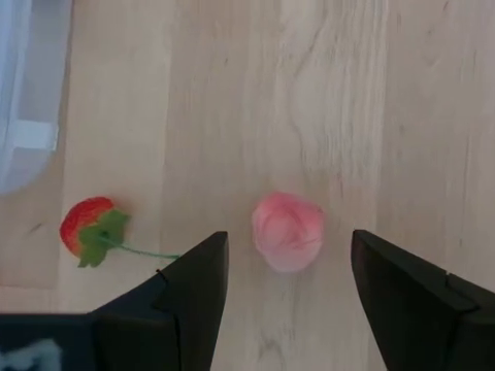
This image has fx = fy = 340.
The forward offset of the loose strawberry at (x=91, y=229) from the gripper's fingertips along the gripper's axis is 2.2 cm.
The approach depth from the fingertips to the small pink ball at (x=288, y=229) is about 1.3 cm.
Lining my fingers up with the loose strawberry at (x=91, y=229) takes a sideways move of 7.6 cm to the left.
